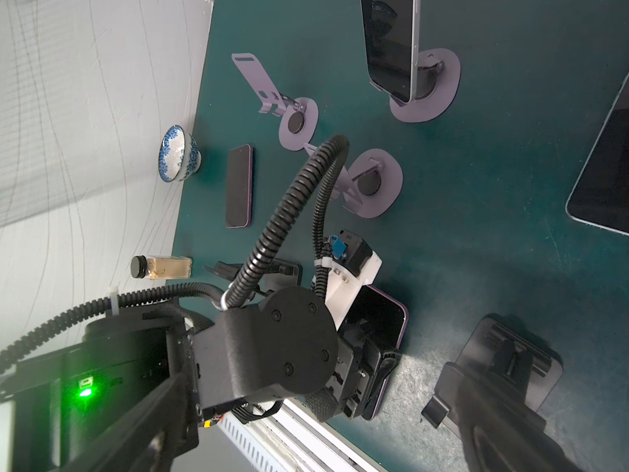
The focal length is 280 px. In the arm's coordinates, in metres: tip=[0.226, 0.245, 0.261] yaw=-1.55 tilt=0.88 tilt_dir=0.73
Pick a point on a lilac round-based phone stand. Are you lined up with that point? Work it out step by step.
Lilac round-based phone stand: pixel (422, 109)
Where the gripper would land, going straight down: (466, 323)
Error right in the picture: about -0.030 m
Error up in the picture: about 0.234 m
Picture right, in the arm's axes = (cos(yaw), sin(yaw)) = (cos(-1.55), sin(-1.55)) = (0.021, -1.000)
Picture up, in the arm's axes = (-sin(yaw), cos(yaw)) = (1.000, 0.021)
Move = error right * picture right + error up * picture up = -0.030 * (0.021, -1.000) + 0.234 * (1.000, 0.021) = (0.233, 0.035) m
New position = tip + move = (0.226, 0.245) + (0.233, 0.035) = (0.459, 0.280) m
Distance to move = sqrt(0.233^2 + 0.035^2) = 0.236 m
Lined up (within 0.02 m)? 0.236 >= 0.02, so no
